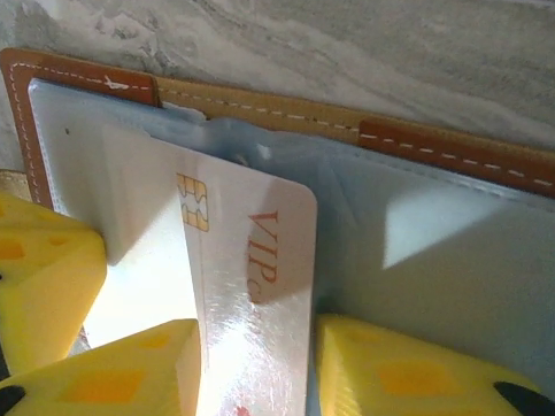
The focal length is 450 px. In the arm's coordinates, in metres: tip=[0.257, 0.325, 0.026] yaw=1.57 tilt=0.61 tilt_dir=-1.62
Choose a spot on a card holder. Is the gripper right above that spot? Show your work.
Card holder: at (500, 272)
Where the gripper would land: (264, 330)
Offset right in the picture ≈ 0.039 m
Offset up in the picture ≈ 0.028 m
Picture right, in the arm's axes = (cos(yaw), sin(yaw)) = (cos(1.57), sin(1.57)) = (0.001, 1.000)
Picture up, in the arm's axes = (-sin(yaw), cos(yaw)) = (-1.000, 0.001)
Move = offset right × picture right + offset up × picture up = 0.039 × (0.001, 1.000) + 0.028 × (-1.000, 0.001) = (-0.028, 0.039) m
Target = tip + move = (0.257, 0.325) + (-0.028, 0.039) = (0.229, 0.364) m
Distance to move = √((-0.028)² + 0.039²) = 0.048 m
Lined up (within 0.02 m)? 0.048 ≥ 0.02, so no
